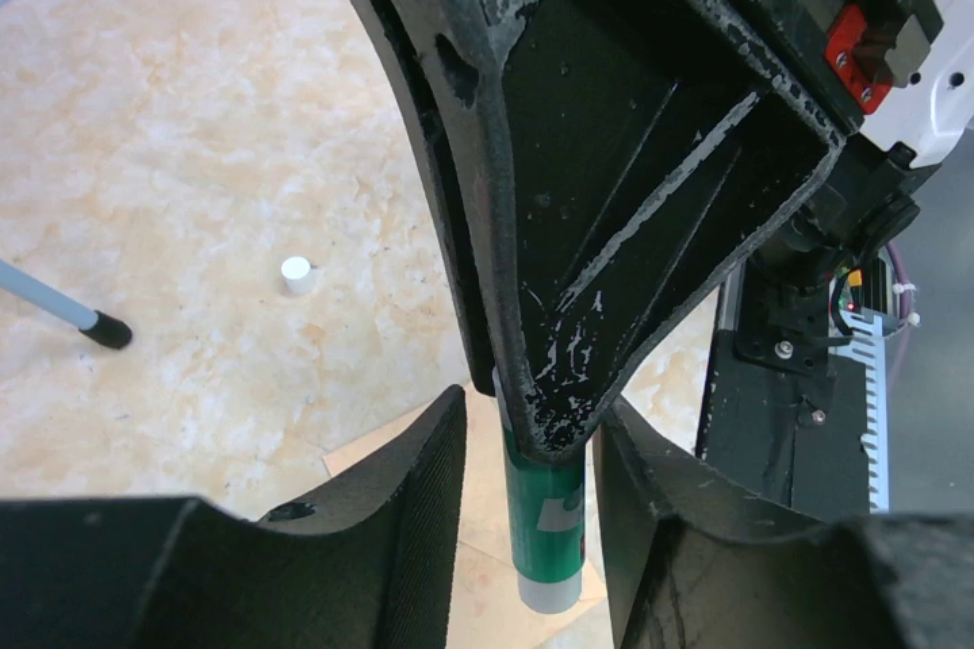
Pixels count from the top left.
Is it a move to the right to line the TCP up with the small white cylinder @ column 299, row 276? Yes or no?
No
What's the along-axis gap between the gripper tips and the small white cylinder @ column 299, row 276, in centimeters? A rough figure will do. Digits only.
21
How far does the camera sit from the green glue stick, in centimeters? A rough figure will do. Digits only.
13
